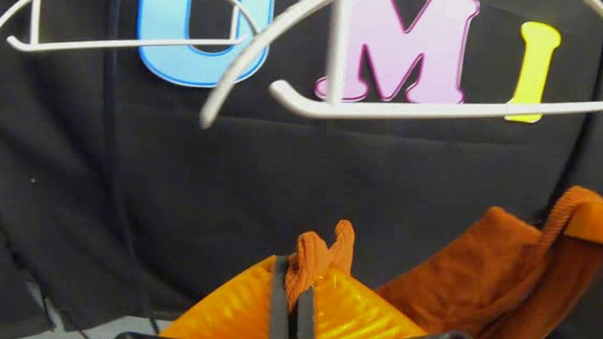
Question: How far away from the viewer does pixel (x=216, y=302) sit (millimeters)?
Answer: I'd estimate 105 mm.

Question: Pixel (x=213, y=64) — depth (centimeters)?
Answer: 62.0 cm from the camera.

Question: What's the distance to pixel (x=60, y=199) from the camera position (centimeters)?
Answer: 77.7 cm or so.

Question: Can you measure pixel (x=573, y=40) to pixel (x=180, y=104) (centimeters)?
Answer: They're about 105.0 cm apart.

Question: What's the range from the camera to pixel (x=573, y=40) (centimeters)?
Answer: The camera is 66.3 cm from pixel (x=573, y=40).

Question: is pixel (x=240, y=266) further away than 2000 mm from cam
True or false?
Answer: false

